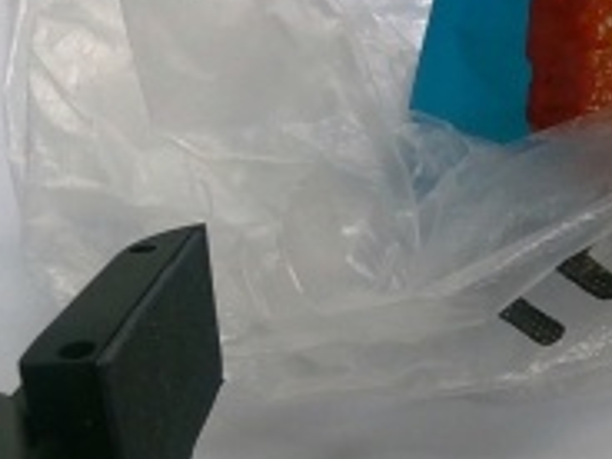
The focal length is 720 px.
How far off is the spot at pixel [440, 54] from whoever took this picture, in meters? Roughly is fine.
Approximately 0.16 m.

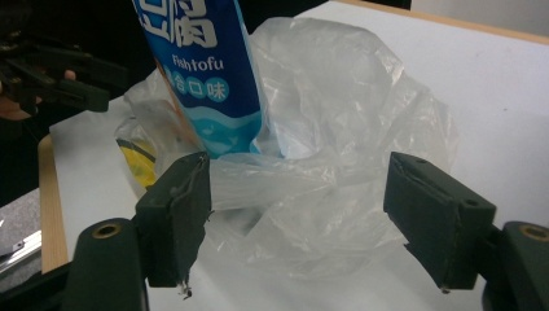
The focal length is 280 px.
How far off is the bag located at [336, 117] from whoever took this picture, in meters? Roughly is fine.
Approximately 0.27 m.

